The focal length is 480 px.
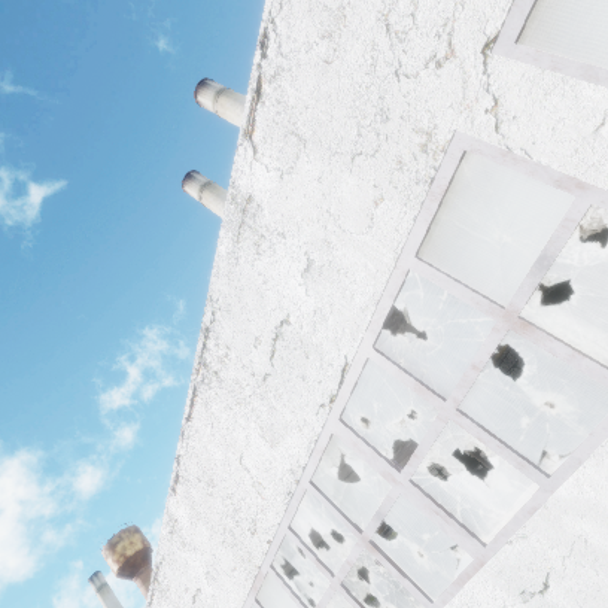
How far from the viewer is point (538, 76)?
162 inches

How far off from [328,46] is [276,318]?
344 cm

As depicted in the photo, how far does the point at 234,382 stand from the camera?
790 cm

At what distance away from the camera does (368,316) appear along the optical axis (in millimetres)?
5793

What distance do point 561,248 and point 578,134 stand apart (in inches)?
36.2

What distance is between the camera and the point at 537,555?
5.15 meters

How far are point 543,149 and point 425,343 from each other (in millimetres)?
12240

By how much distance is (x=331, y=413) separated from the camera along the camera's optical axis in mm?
6653

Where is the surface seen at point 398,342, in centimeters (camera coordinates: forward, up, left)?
(1370, -109, -262)

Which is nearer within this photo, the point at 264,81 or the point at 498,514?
the point at 264,81

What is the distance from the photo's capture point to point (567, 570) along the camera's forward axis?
498 cm

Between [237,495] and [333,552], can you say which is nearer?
[237,495]

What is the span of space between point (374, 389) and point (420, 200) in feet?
34.1

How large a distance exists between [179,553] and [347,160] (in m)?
10.1

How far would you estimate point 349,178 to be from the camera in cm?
550

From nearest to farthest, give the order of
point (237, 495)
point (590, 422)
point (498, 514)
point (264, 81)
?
point (264, 81), point (237, 495), point (590, 422), point (498, 514)

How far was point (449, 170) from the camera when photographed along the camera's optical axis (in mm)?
4798

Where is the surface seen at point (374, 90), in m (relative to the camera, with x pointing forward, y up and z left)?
(5.05, 2.19, -0.71)

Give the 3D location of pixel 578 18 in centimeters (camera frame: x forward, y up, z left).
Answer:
(1020, 570, -545)

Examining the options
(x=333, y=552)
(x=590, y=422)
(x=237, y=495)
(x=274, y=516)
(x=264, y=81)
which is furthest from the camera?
(x=333, y=552)

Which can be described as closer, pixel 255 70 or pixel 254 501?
pixel 255 70

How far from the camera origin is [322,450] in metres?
6.96

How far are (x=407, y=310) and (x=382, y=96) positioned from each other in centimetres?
824
